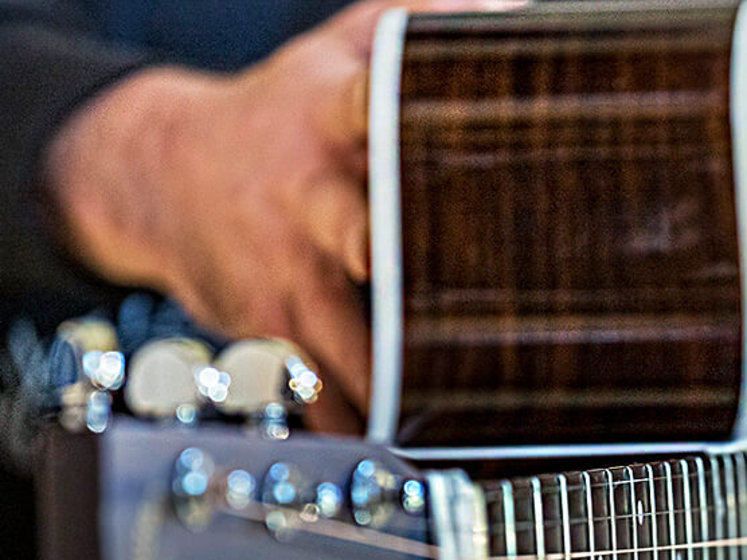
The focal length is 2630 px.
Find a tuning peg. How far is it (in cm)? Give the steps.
Location: (85, 374)
Edge pixels: (85, 427), (86, 318)
Span in pixels = sqrt((86 - 85)^2 + (427 - 318)^2) = 109 px
Actual span: about 2.4 cm
Depth = focal length * actual span / span in pixels = 2630 * 2.4 / 109 = 57.9 cm
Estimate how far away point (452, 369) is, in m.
0.727
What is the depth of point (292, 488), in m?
0.573
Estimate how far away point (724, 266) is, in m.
0.726
